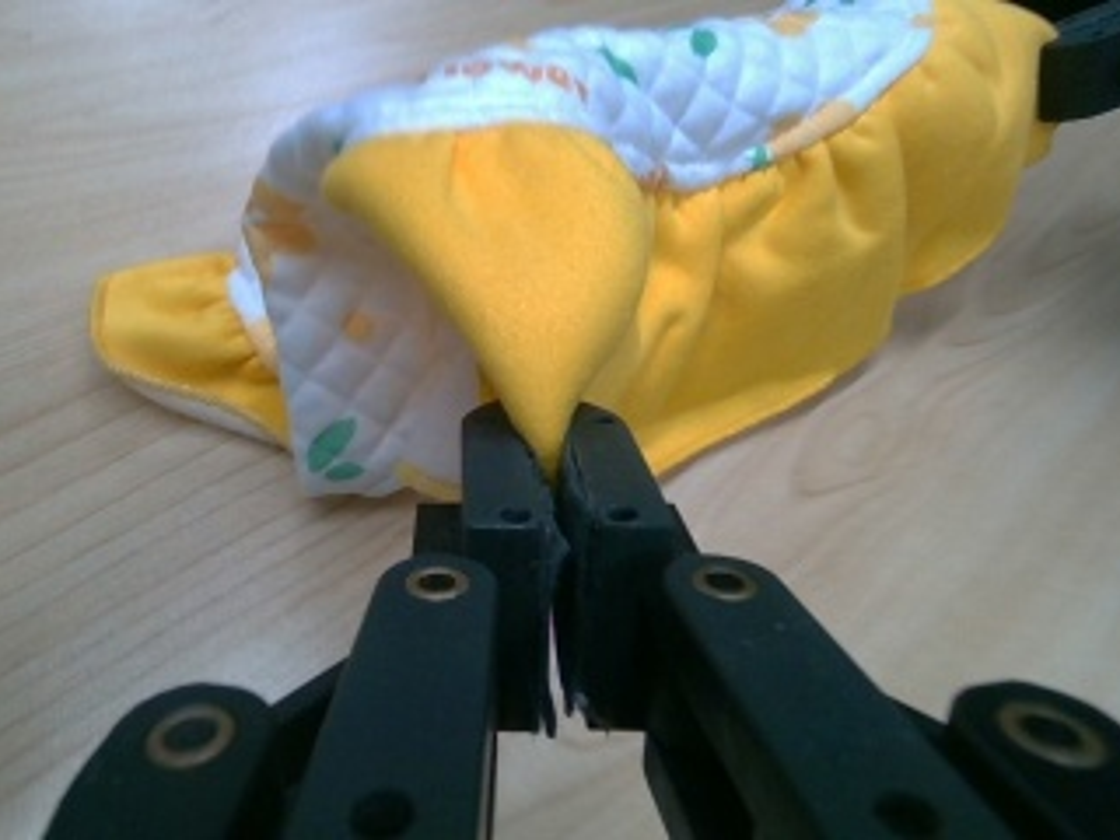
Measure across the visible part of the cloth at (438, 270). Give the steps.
Actual span ≈ 25.6 cm
Edges: (93, 311), (1011, 203)
Span in pixels = √((1011 - 93)² + (311 - 203)²) = 924 px
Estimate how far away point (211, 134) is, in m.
0.25
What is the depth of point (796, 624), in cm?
6.6
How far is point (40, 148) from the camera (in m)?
0.23
